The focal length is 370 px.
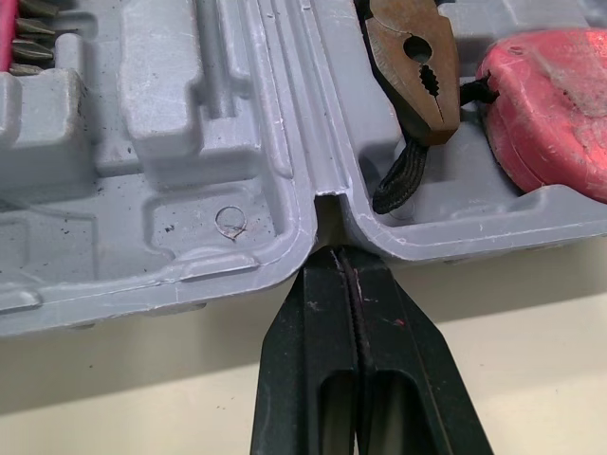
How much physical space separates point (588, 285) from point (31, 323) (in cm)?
13.8

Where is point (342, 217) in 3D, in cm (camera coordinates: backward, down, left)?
(-9.1, -0.3, -0.9)

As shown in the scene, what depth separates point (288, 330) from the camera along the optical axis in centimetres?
6.7

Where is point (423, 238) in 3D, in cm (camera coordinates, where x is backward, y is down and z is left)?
(-8.8, 0.2, -2.8)

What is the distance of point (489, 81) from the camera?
0.109m

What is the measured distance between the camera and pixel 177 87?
0.317 feet

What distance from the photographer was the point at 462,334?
95mm

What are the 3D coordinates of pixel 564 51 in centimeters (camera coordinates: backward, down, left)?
(-10.9, -5.3, -7.7)

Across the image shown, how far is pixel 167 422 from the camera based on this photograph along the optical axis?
3.30 inches

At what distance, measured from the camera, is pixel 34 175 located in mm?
90

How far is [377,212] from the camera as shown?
0.092 m

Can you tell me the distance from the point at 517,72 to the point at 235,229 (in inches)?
3.59

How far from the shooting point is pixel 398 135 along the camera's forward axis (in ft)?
0.322

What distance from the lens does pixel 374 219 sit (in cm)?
8.7

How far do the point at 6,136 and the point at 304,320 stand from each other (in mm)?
84

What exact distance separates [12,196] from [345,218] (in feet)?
0.266

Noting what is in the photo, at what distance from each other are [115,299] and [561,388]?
0.366 ft

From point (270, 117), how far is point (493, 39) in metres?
0.078

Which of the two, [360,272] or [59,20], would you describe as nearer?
[360,272]

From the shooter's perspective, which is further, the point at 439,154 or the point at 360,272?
the point at 439,154
